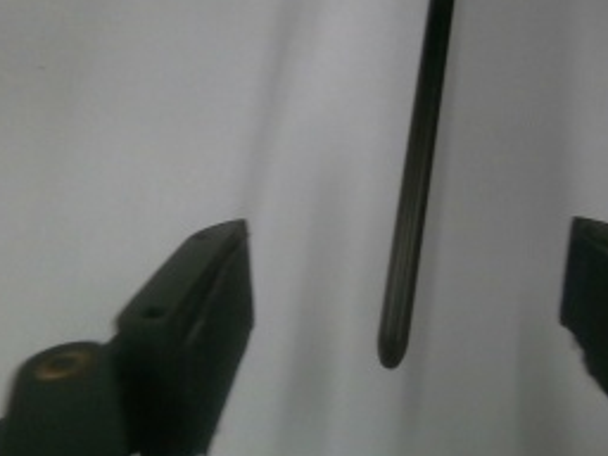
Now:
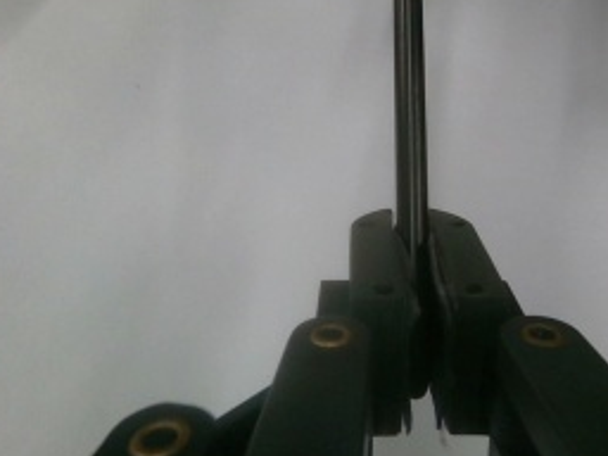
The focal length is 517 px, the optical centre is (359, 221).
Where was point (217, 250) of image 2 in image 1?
hidden
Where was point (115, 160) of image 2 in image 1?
[42, 180]
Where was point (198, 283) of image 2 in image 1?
hidden
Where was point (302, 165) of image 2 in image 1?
[268, 143]
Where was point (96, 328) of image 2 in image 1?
hidden
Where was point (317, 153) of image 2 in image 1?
[283, 123]
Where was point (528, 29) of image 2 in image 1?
out of view
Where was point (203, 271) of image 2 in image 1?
hidden
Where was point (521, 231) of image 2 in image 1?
[537, 182]
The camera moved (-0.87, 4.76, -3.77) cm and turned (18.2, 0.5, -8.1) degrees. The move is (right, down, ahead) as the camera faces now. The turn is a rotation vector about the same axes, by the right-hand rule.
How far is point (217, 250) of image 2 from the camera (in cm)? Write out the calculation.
In image 1: hidden, so can't triangulate
Estimated depth ≈ 18.7 cm
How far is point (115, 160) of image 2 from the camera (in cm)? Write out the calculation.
In image 1: (42, 180)
Lens distortion: small
Without the rotation = (42, 180) rotated by (-18.2, -0.5, 8.1) degrees = (29, 300)
Disparity in y = 300 - 160 = 140 px
Pixels from centre = 300 - 221 = 79 px
Depth = (focal length × move down - pixels from centre × move ahead) / disparity = (517 × 4.76 - 79 × (-3.77)) / 140 = (2460.92 - (-297.83)) / 140 = 2758.75 / 140 = 19.7 cm
